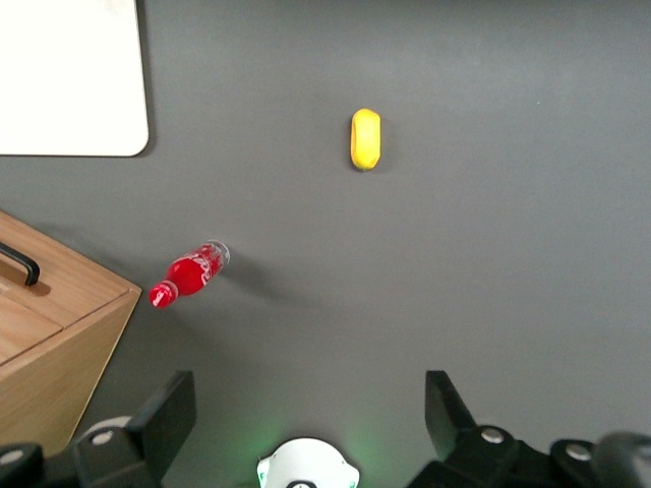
camera range to the spot at (172, 56):
56.9 centimetres.
depth to the spot at (6, 231):
60.9 centimetres.
front-most of the spot at (467, 226), the spot at (273, 439):
The spot at (467, 226).
line length the spot at (86, 90) to the spot at (467, 226):
61.5 centimetres.
estimated depth of the spot at (166, 313):
67.5 centimetres.
greater camera distance (the spot at (82, 465), the spot at (86, 90)):
The spot at (86, 90).
